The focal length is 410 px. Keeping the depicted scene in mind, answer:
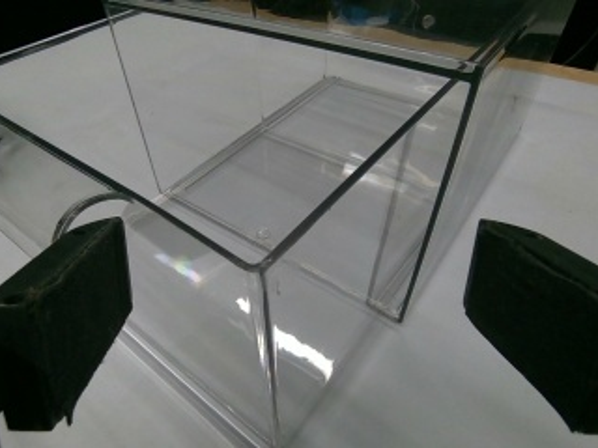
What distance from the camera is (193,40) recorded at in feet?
0.53

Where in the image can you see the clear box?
(262, 176)

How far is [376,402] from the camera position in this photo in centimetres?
15.6

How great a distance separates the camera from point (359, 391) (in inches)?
6.24

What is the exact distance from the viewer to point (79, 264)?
0.226ft

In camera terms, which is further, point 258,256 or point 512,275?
point 258,256

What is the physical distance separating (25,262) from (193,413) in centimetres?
12.9

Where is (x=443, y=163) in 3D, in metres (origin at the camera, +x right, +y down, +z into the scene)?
(0.041, -0.017, 0.119)

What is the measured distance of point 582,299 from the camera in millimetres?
69

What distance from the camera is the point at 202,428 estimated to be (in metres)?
0.15

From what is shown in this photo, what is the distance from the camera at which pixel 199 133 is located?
0.672ft

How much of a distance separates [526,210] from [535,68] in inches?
2.92

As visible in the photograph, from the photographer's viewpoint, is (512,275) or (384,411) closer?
(512,275)

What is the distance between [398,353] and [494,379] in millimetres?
36

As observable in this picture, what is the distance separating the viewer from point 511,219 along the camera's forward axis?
22.8cm

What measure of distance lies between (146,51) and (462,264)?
17.7 centimetres

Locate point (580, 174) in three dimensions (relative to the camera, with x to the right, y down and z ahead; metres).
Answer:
(0.167, -0.030, 0.256)

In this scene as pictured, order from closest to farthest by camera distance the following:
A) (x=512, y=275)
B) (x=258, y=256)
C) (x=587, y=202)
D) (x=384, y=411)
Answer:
(x=512, y=275) → (x=384, y=411) → (x=258, y=256) → (x=587, y=202)
